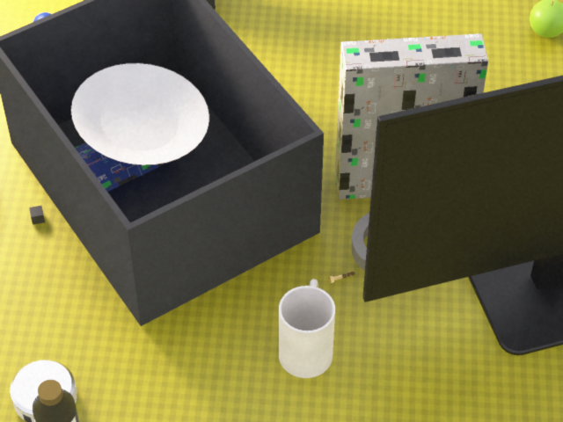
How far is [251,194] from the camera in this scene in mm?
1922

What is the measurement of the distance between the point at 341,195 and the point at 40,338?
48.7cm

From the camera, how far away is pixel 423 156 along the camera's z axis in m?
1.685

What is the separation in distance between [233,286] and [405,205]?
375 millimetres

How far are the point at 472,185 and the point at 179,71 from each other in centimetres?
68.6

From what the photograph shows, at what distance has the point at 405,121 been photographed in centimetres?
162.6

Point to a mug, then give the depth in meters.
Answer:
(306, 345), 1.877 meters

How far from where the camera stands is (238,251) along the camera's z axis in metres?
2.001

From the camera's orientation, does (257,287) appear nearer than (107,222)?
No

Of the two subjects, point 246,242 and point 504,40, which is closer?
point 246,242

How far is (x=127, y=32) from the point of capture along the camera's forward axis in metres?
2.164

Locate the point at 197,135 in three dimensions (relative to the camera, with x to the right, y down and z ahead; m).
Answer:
(-0.119, -0.107, 2.041)

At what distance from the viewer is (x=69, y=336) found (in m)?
1.981

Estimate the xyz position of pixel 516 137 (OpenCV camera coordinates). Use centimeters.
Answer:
(28.0, -8.7, 171.1)

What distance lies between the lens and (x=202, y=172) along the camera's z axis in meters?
2.158

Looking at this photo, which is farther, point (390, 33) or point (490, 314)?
point (390, 33)

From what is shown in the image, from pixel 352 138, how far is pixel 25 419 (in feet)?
1.940

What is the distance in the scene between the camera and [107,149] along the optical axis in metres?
2.004

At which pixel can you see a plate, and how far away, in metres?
(140, 113), 2.072 metres
